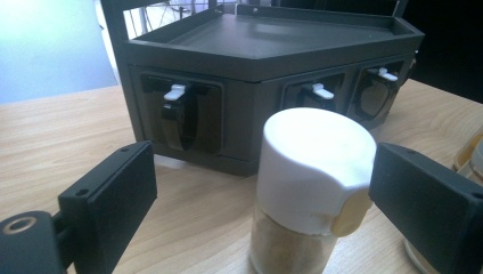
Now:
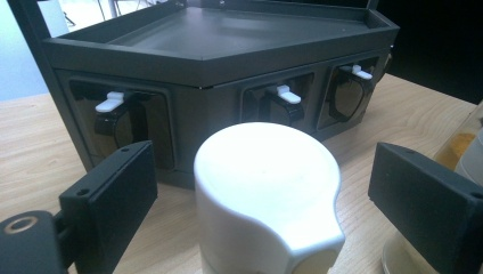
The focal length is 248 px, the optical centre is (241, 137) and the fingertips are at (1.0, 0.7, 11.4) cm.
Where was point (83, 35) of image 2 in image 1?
[151, 37]
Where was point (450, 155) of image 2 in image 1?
[467, 156]
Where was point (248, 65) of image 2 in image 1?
[290, 64]
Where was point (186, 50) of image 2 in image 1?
[238, 51]
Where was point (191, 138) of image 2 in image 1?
[238, 127]
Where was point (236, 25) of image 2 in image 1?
[270, 31]
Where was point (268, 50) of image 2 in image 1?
[307, 52]
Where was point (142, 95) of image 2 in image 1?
[199, 88]
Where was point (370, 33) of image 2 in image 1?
[396, 39]
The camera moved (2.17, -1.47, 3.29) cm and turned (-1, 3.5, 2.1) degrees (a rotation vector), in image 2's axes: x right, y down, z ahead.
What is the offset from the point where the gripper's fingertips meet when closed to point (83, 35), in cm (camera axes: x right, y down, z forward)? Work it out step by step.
Match in image 1: (151, 37)
Lens distortion: small
With the camera's turn undone = (151, 37) rotated by (1, -3.5, -2.1) degrees = (129, 33)
Shift in x = 129 - 83 = 46 px
Pixels from centre = 129 - 241 = -112 px
Depth = (focal length × move right - pixels from centre × move ahead) / shift = (248 × 2.17 - (-112) × 3.29) / 46 = (538.16 - (-368.48)) / 46 = 906.64 / 46 = 19.7 cm
Right of the camera = (x - centre x) × depth / focal length = (83 - 241) × 19.7 / 248 = -12.6 cm
Down from the camera = (y - centre y) × depth / focal length = (35 - 137) × 19.7 / 248 = -8.1 cm
From the fingertips = (right, down, depth) - fingertips = (-12.6, -8.1, 19.7) - (1.0, 0.7, 11.4) = (-13.6, -8.8, 8.3) cm
Would closing now pinch that exact spot? no
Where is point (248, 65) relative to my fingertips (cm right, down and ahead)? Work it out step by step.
Match in image 1: (290, 64)
Lens distortion: small
With the camera's turn undone = (290, 64) rotated by (1, -3.5, -2.1) degrees = (272, 59)
Shift in x = 272 - 248 = 24 px
Pixels from centre = 272 - 241 = 31 px
Depth = (focal length × move right - pixels from centre × move ahead) / shift = (248 × 2.17 - 31 × 3.29) / 24 = (538.16 - 101.99) / 24 = 436.17 / 24 = 18.2 cm
Right of the camera = (x - centre x) × depth / focal length = (248 - 241) × 18.2 / 248 = 0.5 cm
Down from the camera = (y - centre y) × depth / focal length = (65 - 137) × 18.2 / 248 = -5.3 cm
From the fingertips = (right, down, depth) - fingertips = (0.5, -5.3, 18.2) - (1.0, 0.7, 11.4) = (-0.5, -6.0, 6.8) cm
Would closing now pinch that exact spot? no
